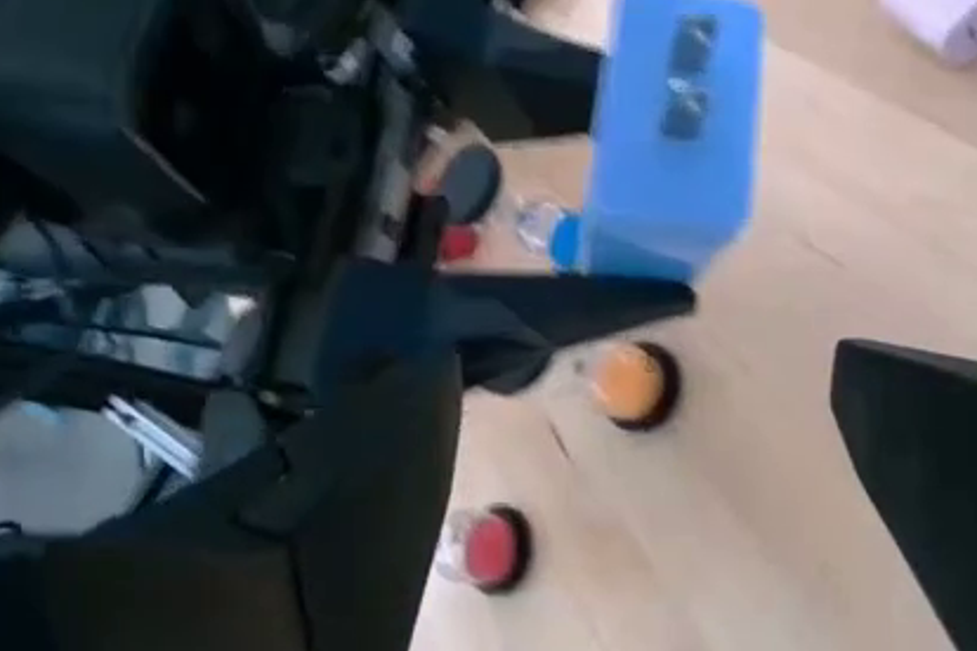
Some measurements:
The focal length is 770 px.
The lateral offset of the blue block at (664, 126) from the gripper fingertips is 0.3 cm right.
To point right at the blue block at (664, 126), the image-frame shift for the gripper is up.
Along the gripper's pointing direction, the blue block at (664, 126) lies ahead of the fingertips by 3.6 cm.
